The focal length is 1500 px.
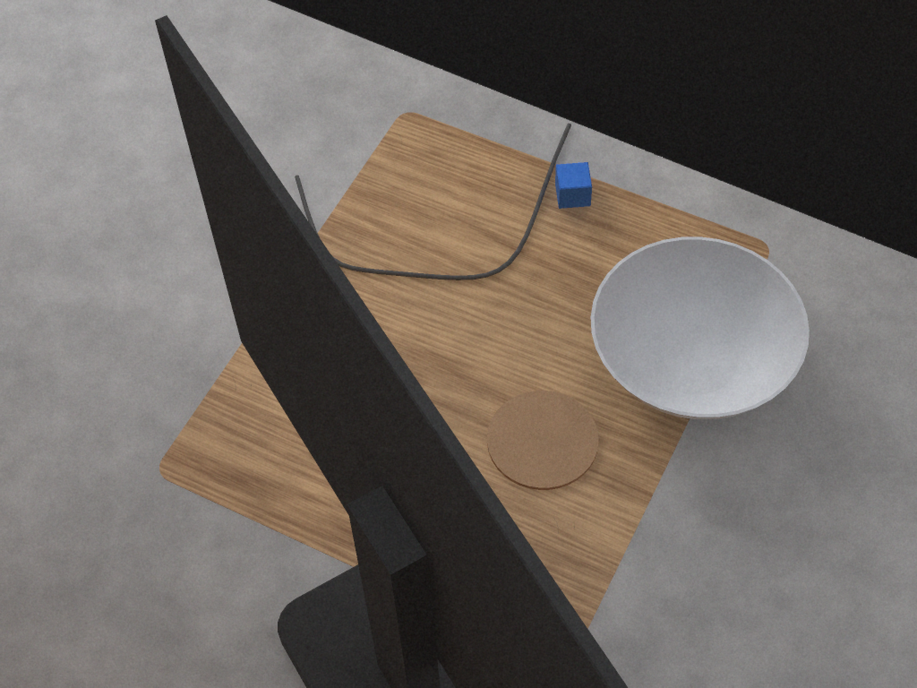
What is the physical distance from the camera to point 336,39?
1525mm

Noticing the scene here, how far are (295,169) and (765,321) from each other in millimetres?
465

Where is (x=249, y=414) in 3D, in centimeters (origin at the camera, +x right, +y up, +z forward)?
(-17.9, -6.0, 128.6)

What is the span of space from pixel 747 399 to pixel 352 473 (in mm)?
398

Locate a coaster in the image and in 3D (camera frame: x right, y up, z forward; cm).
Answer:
(543, 440), at (7.1, -8.1, 126.0)

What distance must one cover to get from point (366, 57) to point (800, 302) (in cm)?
51.6

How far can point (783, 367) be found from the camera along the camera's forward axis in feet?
4.13

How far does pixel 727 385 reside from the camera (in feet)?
4.21

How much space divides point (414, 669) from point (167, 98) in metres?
0.70

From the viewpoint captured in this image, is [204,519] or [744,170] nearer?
[204,519]

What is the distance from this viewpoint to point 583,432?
1.26m

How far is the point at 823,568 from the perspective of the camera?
119.6cm

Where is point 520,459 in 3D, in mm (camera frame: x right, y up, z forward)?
(52, -96, 1251)

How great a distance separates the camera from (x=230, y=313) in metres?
1.34

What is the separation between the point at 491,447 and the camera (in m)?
1.26

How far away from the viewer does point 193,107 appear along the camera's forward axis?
36.32 inches

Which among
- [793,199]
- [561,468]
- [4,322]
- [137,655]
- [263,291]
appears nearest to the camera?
[263,291]

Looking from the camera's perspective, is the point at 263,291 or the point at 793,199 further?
the point at 793,199
